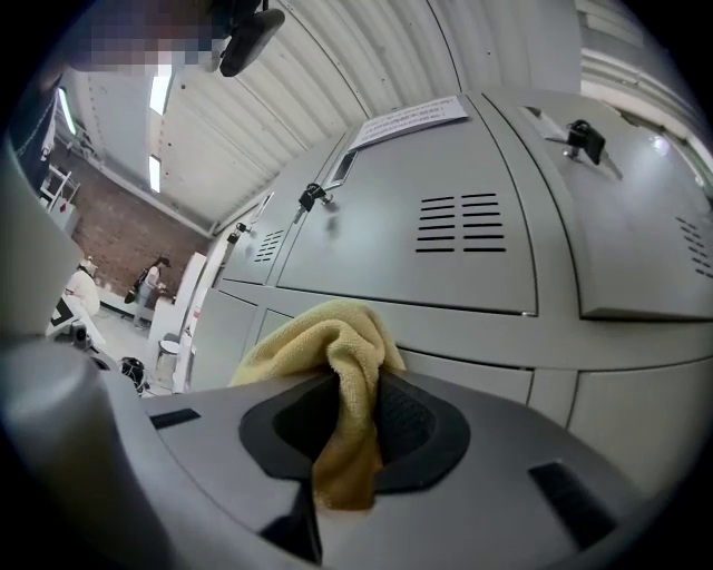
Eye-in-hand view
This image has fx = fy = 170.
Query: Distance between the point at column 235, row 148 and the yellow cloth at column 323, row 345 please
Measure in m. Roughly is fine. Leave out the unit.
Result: 2.61
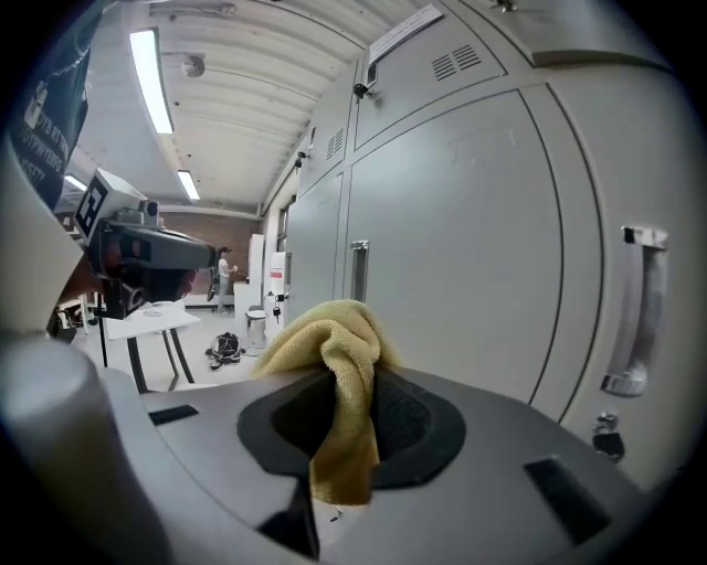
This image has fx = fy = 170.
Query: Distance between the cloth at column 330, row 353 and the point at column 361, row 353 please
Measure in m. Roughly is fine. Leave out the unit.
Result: 0.02
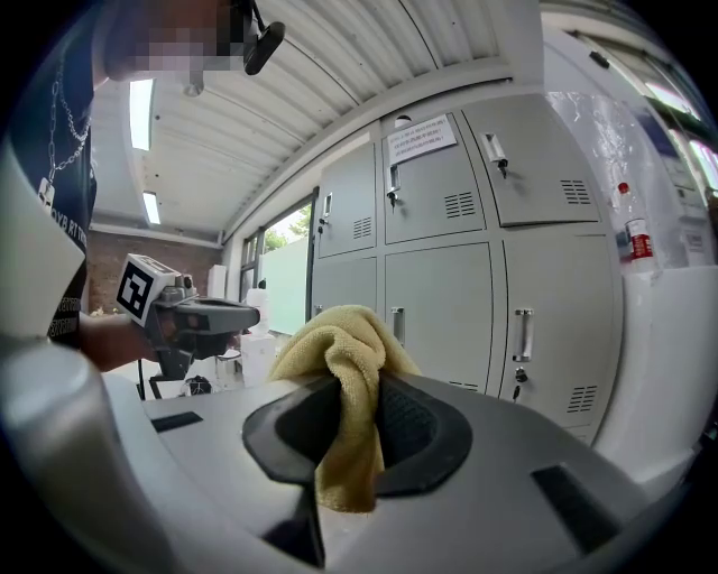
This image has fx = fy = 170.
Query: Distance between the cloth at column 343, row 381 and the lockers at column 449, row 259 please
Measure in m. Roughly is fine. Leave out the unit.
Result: 0.38
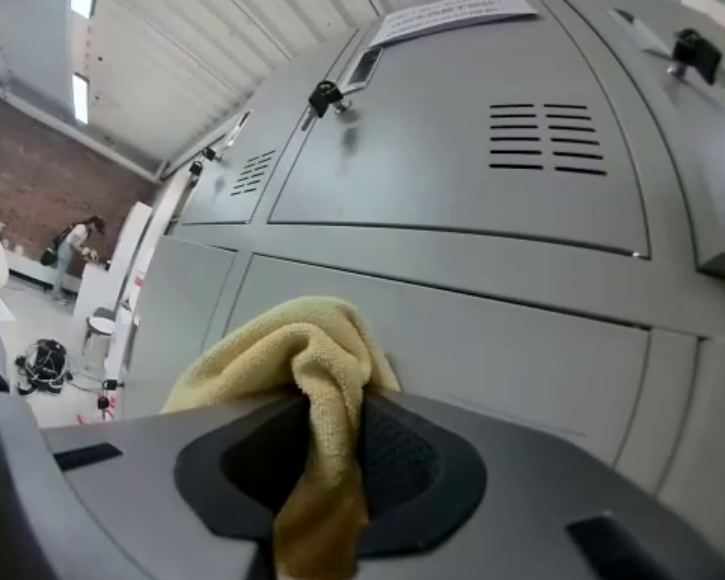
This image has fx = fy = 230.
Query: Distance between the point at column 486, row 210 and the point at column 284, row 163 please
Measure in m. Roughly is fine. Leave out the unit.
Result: 0.20
